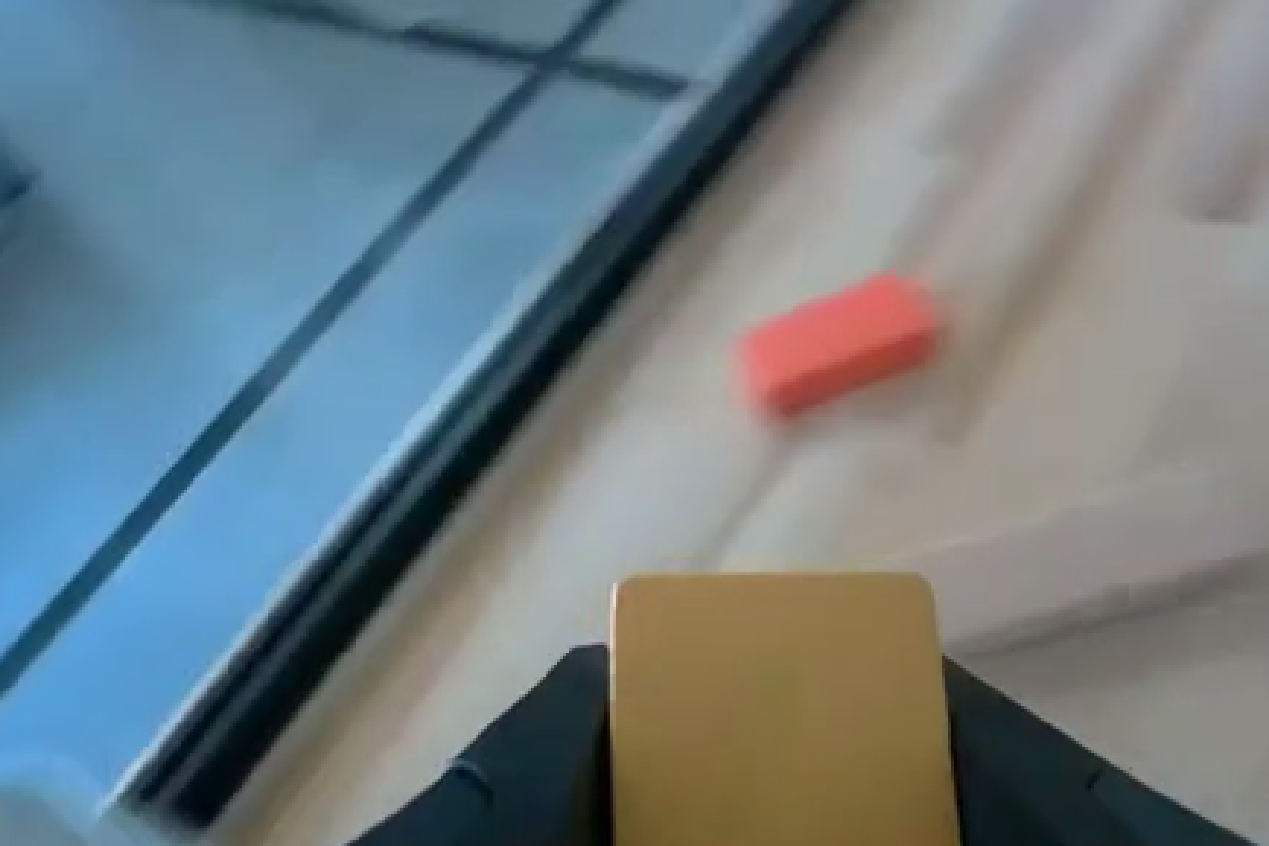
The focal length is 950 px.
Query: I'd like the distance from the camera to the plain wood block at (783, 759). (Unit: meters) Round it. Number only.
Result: 0.08
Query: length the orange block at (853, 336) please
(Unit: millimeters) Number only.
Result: 63
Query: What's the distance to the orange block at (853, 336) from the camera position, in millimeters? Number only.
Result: 303
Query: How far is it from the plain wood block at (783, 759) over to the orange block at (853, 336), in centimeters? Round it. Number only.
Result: 24
